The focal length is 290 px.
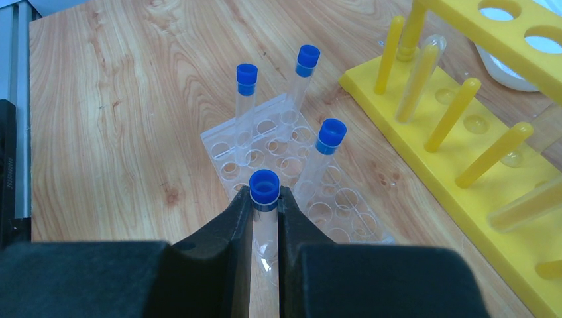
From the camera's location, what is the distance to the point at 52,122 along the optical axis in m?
0.286

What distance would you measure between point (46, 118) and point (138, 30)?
145 mm

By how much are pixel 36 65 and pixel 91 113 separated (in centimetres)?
12.8

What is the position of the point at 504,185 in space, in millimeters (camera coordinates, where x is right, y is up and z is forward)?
(151, -19, 189)

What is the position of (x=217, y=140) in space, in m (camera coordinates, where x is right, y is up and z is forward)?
(-0.051, 0.015, 0.241)

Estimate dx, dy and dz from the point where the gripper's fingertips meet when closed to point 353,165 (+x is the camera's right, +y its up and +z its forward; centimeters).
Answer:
(6.5, 1.3, 7.6)

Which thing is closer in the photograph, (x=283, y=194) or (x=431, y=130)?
(x=283, y=194)

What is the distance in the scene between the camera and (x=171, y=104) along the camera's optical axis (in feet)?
0.917

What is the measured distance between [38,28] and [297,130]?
385mm

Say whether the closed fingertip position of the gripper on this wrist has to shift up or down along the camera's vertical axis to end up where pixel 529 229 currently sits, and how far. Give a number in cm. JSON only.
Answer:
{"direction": "down", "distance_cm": 2.5}

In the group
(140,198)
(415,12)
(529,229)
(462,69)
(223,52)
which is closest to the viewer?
(529,229)

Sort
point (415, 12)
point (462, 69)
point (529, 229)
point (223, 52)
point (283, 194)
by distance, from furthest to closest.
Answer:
point (223, 52), point (462, 69), point (415, 12), point (529, 229), point (283, 194)

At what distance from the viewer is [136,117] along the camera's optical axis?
0.907 ft

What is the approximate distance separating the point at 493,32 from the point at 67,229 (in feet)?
1.058

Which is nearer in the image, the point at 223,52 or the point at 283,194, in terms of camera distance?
the point at 283,194

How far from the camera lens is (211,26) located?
33.1 cm

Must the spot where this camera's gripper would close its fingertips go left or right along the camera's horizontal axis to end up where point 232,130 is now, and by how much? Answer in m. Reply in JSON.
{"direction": "left", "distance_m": 0.033}

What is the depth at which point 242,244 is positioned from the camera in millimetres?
90

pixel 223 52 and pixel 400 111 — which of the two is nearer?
pixel 400 111

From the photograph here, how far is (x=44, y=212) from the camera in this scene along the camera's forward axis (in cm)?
23.6

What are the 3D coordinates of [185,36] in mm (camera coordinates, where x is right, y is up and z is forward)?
(-107, 141, 328)

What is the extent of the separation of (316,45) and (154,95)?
17.4cm

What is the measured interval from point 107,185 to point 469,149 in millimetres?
288

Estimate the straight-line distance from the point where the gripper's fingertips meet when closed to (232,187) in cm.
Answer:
8.0

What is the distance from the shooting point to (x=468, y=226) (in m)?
0.186

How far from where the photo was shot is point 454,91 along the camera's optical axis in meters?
0.230

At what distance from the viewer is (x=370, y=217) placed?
0.663ft
